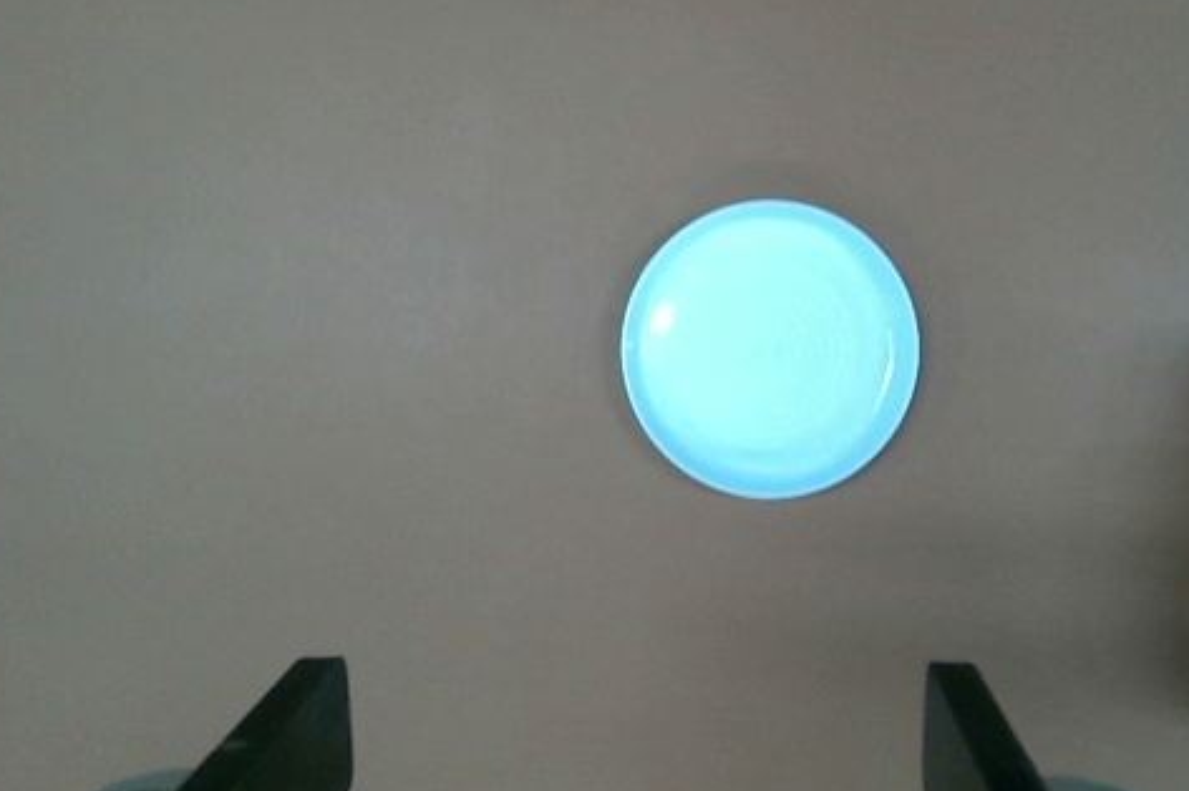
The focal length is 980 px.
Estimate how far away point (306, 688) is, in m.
0.138
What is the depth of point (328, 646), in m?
0.626
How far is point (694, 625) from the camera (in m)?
0.623
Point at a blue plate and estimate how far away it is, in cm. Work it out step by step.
Position in the image: (772, 331)
Edge pixels: (770, 200), (770, 497)
Size in pixels = 497 − 200 = 297 px
Physical size ≈ 18.7 cm
Depth = focal length × physical size / size in pixels = 980 × 18.7 / 297 = 61.7 cm
